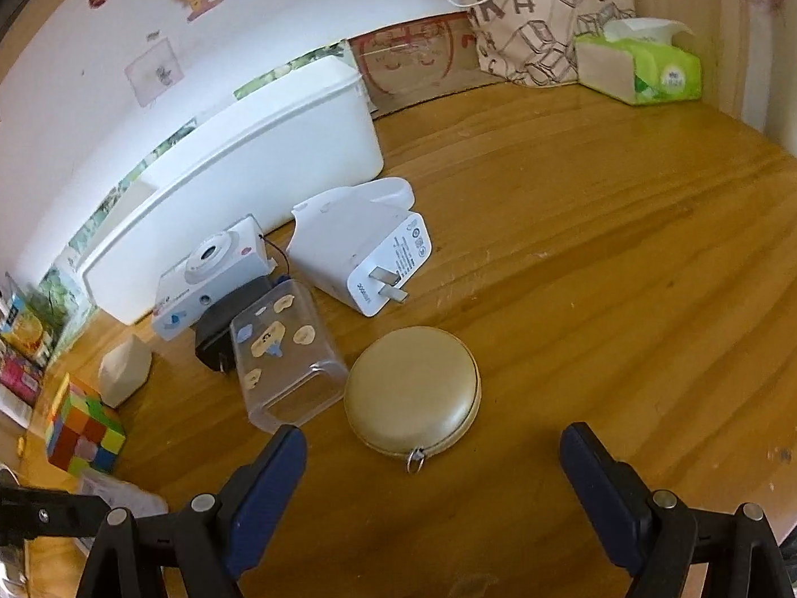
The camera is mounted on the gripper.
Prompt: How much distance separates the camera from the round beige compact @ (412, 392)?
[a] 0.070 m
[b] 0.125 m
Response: [b]

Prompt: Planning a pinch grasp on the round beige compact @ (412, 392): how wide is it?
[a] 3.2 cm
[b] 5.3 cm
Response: [b]

